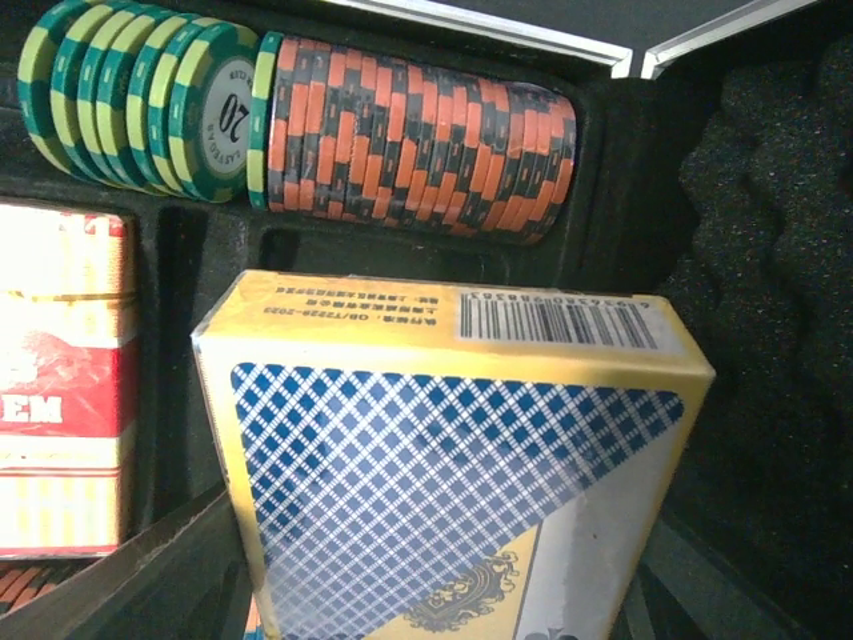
* **end effector lateral offset to the blue-and-yellow card deck @ x=453, y=455:** Right: 2 millimeters
* **fingertip advance needed to reach the red card deck @ x=60, y=387:** 33 millimeters
* **the red card deck @ x=60, y=387 left or right of hand:** Left
* **depth at the blue-and-yellow card deck @ x=453, y=455:** 70 millimeters
